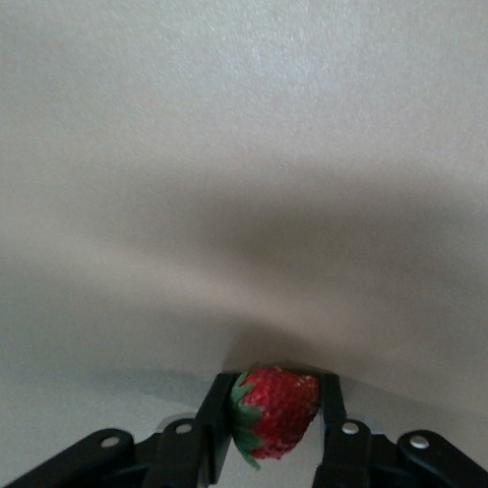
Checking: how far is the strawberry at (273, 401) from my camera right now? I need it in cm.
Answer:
13.3 cm
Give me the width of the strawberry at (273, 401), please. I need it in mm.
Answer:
30 mm
